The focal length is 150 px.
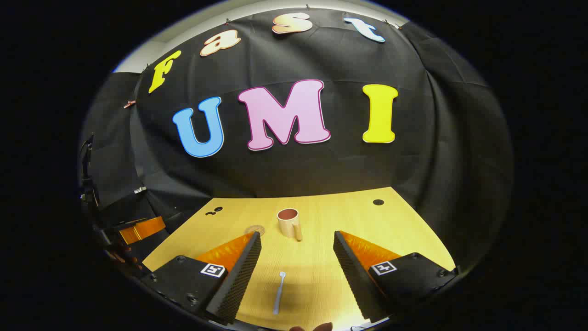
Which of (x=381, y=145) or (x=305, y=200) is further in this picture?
(x=305, y=200)

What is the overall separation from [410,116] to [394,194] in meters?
0.43

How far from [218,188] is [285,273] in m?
0.67

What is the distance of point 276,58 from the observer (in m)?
0.45

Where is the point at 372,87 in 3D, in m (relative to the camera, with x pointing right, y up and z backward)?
(0.331, 0.397, -0.467)

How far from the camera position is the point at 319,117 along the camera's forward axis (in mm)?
558

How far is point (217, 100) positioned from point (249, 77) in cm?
18.4

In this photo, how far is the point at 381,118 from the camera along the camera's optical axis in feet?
1.72

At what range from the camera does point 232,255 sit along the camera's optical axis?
0.302ft

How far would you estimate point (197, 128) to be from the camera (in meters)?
0.58

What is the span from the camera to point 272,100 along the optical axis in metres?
0.54

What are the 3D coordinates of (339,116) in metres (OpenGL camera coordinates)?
(0.187, 0.245, -0.551)

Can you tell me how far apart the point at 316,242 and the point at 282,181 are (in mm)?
381

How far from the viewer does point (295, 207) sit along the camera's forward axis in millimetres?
661

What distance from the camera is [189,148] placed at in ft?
2.05

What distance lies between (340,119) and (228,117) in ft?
1.57

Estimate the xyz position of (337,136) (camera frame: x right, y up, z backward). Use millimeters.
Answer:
(182, 159, -588)

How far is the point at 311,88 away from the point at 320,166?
0.39m

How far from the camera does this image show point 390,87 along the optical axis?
448mm

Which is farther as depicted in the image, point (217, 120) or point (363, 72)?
point (217, 120)

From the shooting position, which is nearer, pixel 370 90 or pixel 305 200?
pixel 370 90

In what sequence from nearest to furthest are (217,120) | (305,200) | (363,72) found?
(363,72)
(217,120)
(305,200)

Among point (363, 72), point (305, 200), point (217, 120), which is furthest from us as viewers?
point (305, 200)
